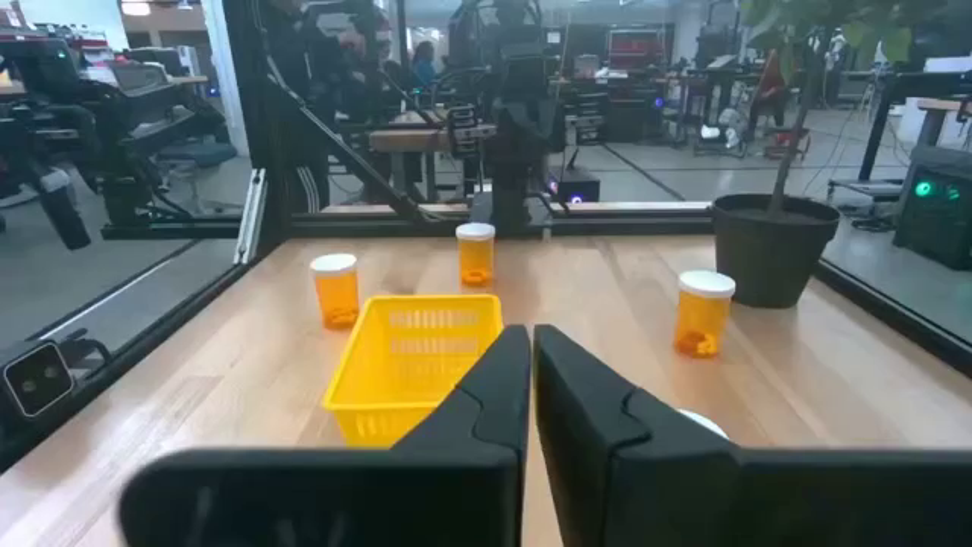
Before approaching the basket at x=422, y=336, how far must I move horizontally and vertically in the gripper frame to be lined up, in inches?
Left: 2.6 in / down: 5.5 in.

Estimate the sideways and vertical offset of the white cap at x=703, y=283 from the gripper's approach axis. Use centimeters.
Right: 17.6 cm / down: 10.0 cm.

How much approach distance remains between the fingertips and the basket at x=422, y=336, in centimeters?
27.7 cm.

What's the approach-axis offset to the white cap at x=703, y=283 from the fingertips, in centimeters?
30.0 cm.

